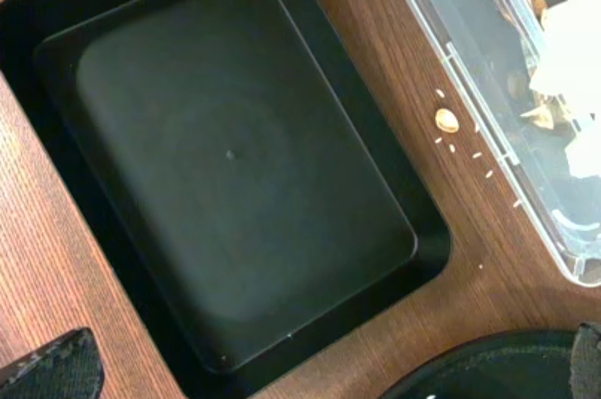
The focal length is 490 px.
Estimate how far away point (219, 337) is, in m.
0.316
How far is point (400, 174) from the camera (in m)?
0.336
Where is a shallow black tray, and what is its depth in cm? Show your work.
Pixel: (243, 185)
Edges: (87, 221), (353, 68)
Span in pixels = √((353 - 87)² + (221 - 68)²) = 307 px
Real span ≈ 19.5 cm
Depth = focal length × real span / span in pixels = 490 × 19.5 / 307 = 31.1 cm
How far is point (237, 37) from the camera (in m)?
0.341
